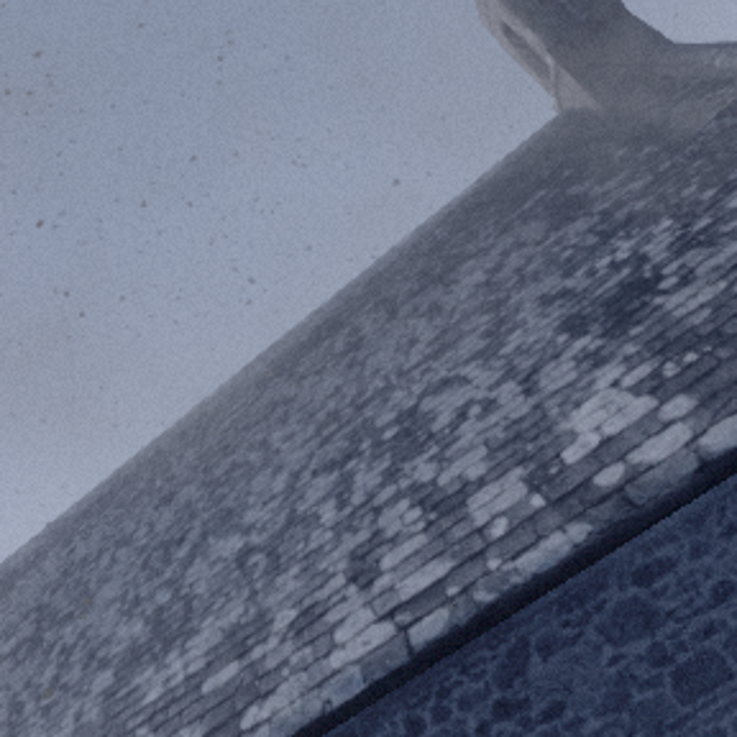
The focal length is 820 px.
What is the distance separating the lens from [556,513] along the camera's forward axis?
7884 mm

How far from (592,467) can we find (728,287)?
239 centimetres

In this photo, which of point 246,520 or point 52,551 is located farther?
point 52,551

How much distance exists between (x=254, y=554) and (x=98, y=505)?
22.0ft

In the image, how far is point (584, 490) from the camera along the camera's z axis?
791cm

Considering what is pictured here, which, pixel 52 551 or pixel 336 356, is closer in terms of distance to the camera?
pixel 336 356

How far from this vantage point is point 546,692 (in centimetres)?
738

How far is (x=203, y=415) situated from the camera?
51.5 feet

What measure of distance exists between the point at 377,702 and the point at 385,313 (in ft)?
23.4

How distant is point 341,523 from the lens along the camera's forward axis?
32.2ft

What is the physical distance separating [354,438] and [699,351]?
14.5 ft

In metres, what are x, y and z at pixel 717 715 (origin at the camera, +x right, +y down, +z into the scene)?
(2.75, 2.84, 7.05)

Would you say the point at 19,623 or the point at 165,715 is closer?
the point at 165,715

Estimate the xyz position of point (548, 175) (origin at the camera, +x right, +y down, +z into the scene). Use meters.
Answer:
(2.66, -2.95, 13.57)

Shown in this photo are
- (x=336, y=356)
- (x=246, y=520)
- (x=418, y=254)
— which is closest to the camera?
(x=246, y=520)

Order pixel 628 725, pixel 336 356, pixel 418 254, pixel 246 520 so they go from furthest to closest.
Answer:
pixel 418 254, pixel 336 356, pixel 246 520, pixel 628 725

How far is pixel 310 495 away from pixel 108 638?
12.1 ft

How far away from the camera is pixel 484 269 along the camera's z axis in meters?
12.5

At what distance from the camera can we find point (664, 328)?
9008 millimetres

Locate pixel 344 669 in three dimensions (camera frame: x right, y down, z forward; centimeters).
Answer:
(-28, 296, 790)

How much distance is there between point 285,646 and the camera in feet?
28.5

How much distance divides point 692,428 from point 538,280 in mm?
4021

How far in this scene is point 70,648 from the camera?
11.6m
